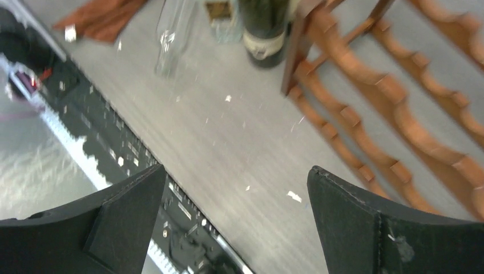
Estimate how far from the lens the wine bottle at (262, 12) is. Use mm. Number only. 333
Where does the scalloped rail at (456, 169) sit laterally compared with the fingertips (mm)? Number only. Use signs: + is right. 192
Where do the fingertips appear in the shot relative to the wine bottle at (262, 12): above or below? below
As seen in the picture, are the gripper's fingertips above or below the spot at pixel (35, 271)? above
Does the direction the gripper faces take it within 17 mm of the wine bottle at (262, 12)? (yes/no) no
